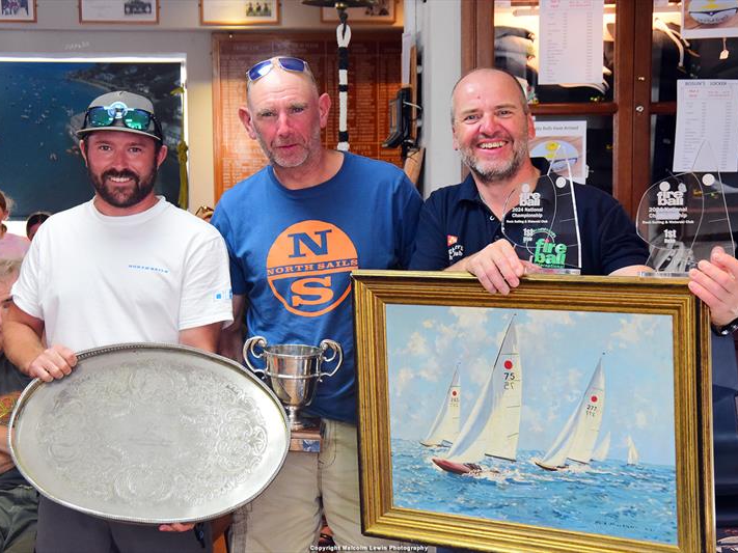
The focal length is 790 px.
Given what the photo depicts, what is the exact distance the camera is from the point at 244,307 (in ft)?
6.78

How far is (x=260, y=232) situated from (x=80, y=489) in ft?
2.34

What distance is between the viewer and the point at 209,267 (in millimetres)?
1846

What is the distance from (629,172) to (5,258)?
2351 mm

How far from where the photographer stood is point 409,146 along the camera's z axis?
3.67 m

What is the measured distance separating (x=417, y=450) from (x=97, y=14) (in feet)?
16.4

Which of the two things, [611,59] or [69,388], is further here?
[611,59]

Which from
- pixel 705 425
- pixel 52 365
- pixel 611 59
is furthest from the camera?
pixel 611 59

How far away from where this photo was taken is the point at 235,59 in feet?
19.1

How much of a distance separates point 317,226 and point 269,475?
0.61 metres

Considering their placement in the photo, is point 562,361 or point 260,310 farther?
point 260,310

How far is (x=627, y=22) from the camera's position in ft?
10.1

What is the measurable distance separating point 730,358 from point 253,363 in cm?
162

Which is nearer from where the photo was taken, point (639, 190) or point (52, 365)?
point (52, 365)

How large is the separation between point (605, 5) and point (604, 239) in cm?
177

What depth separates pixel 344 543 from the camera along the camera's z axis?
201cm

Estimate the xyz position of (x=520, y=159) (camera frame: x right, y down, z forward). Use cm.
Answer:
(34, -26, 174)

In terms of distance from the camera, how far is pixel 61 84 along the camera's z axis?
5689 millimetres

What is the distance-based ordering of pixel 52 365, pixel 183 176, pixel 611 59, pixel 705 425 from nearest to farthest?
pixel 705 425
pixel 52 365
pixel 611 59
pixel 183 176

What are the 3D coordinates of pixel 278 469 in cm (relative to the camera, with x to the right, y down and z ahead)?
(-19, 41, 167)

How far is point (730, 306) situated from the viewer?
4.46 feet

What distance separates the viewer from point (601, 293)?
1.43 meters

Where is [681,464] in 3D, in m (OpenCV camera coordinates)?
(0.56, 0.34, 1.41)
